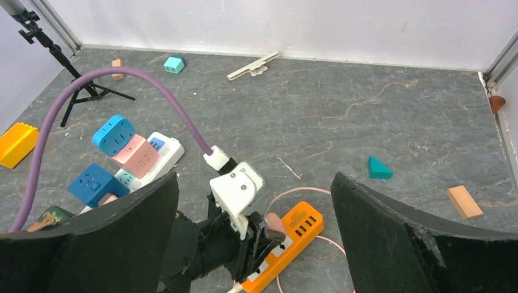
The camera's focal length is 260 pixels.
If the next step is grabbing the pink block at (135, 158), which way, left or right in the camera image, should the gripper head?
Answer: left
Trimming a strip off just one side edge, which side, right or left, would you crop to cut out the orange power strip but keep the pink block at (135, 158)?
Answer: right
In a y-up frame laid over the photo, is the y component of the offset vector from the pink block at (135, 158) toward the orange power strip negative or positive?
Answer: negative
